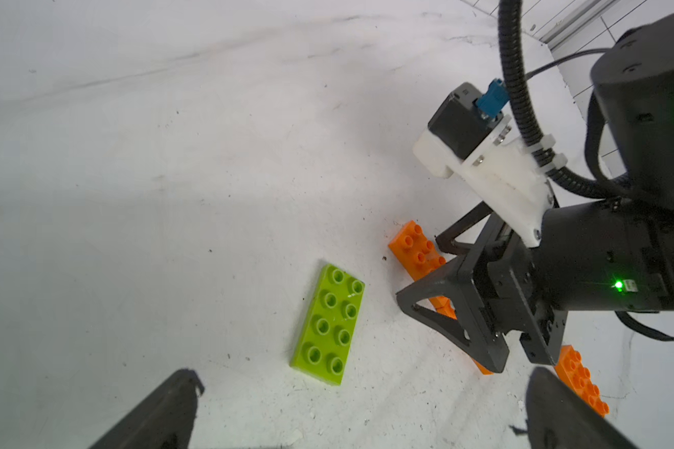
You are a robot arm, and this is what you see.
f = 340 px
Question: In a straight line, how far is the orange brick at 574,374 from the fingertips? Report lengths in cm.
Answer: It's 33 cm.

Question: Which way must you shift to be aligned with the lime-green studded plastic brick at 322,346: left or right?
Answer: I'm going with left.

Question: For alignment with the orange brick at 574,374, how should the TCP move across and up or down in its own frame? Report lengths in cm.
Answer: Aligning the claw with the orange brick at 574,374 in the gripper's frame takes 21 cm right and 21 cm down.

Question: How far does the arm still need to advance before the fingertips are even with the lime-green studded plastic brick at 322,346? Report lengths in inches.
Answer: The lime-green studded plastic brick at 322,346 is 3 in ahead.

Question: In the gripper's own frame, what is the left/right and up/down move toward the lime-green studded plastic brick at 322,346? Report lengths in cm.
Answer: The alignment correction needed for the lime-green studded plastic brick at 322,346 in the tool frame is 1 cm left and 9 cm down.

